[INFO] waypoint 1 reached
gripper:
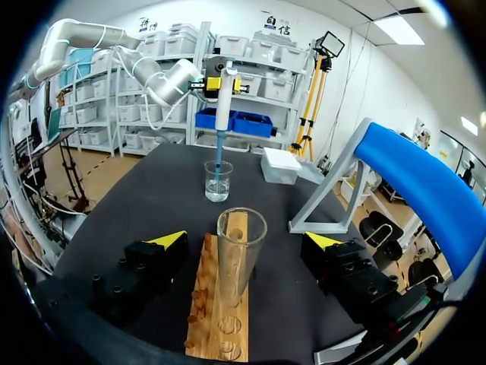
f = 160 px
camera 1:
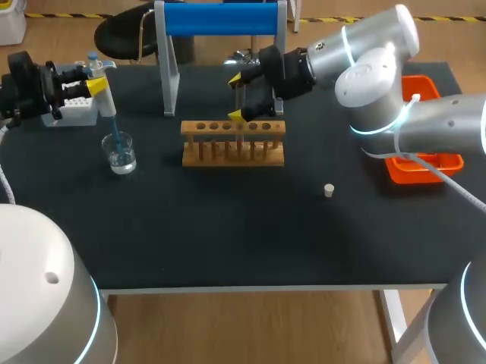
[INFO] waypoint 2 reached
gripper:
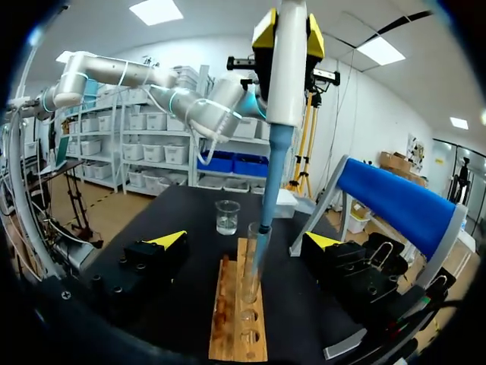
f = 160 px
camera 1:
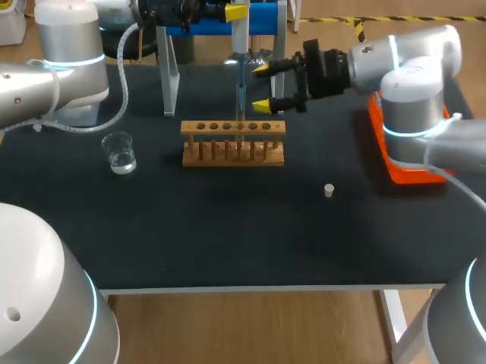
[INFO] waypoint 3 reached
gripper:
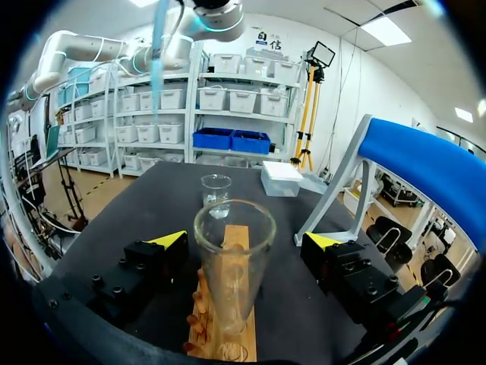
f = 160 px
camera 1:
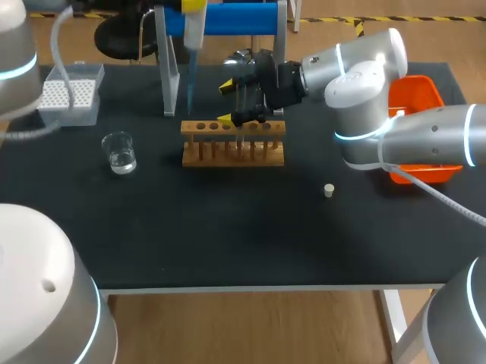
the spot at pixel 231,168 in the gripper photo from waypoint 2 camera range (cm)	183.6
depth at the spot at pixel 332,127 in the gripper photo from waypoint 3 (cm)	216.7
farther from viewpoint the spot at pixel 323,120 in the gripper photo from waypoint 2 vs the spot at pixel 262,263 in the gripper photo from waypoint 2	spot at pixel 323,120 in the gripper photo from waypoint 2
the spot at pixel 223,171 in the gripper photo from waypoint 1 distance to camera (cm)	38.1
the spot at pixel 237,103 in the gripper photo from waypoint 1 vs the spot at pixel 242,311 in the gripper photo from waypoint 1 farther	spot at pixel 237,103 in the gripper photo from waypoint 1
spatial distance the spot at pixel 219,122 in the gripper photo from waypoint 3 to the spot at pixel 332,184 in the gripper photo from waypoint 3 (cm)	211.3
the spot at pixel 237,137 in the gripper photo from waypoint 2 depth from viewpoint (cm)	172.7
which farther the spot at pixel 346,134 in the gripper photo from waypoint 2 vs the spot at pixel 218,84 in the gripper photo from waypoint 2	spot at pixel 346,134 in the gripper photo from waypoint 2
